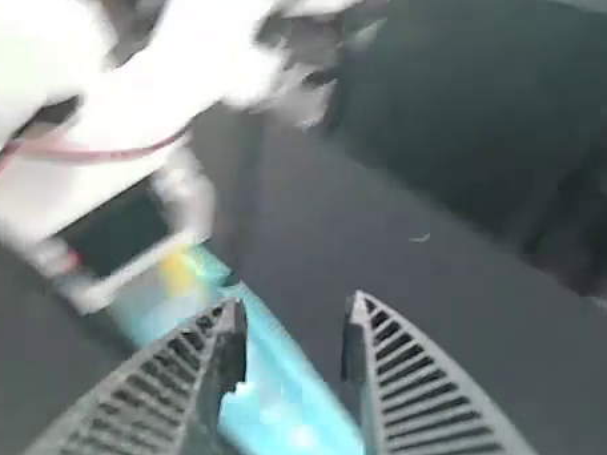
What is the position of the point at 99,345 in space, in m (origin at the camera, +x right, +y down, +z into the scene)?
(-0.133, 0.077, 0.397)

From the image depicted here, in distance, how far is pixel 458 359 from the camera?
421 mm

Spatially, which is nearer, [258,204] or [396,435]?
[396,435]

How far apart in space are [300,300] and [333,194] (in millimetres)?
126

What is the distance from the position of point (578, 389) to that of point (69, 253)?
14.36 inches

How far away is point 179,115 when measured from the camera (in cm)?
16.6

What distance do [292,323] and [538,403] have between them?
0.556ft

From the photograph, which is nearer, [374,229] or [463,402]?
[463,402]

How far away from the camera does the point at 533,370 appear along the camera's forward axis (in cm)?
42.1

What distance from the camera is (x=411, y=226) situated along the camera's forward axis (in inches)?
20.26

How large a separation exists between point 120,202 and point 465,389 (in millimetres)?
111

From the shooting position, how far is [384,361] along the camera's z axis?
101mm

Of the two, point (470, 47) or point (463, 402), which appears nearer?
point (463, 402)

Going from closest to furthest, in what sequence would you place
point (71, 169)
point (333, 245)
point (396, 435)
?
point (396, 435) → point (71, 169) → point (333, 245)

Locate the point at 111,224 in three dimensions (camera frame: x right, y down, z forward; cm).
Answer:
(-5.5, -0.1, 17.1)

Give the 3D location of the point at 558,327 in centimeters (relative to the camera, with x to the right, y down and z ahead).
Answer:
(18.7, 7.4, 45.2)

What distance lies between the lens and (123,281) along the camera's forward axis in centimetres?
18.4

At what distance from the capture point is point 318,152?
580mm

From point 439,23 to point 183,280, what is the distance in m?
0.561

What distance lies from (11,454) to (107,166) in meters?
0.249

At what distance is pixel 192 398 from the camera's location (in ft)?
0.310

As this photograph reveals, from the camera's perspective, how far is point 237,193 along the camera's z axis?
1.716 ft

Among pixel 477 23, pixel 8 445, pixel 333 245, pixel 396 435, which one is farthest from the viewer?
pixel 477 23
